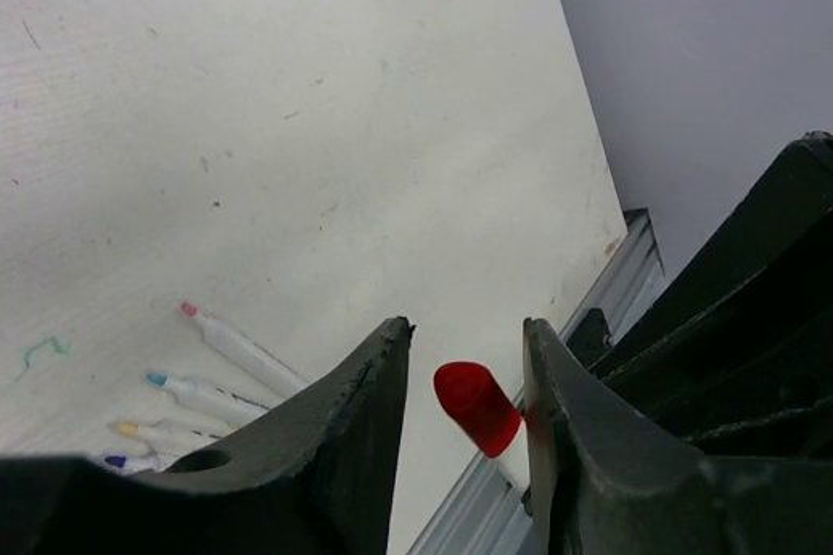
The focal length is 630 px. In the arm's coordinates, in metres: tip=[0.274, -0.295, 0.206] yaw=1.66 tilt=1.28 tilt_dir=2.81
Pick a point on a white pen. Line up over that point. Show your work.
White pen: pixel (221, 337)
Where the gripper would land: (97, 341)
Offset right in the picture ~ 0.056 m
Offset up in the picture ~ 0.004 m
Picture right, in the arm's axes = (cos(yaw), sin(yaw)) = (cos(1.66), sin(1.66)) = (-0.089, 0.996)
Picture up, in the arm's axes = (-sin(yaw), cos(yaw)) = (-0.996, -0.089)
Move = offset right * picture right + offset up * picture up = 0.056 * (-0.089, 0.996) + 0.004 * (-0.996, -0.089) = (-0.009, 0.055) m
Target = tip + move = (0.274, -0.295) + (-0.009, 0.055) = (0.265, -0.240) m
Distance to move = sqrt((-0.009)**2 + 0.055**2) = 0.056 m
Already lined up (within 0.02 m)? 0.056 >= 0.02, so no
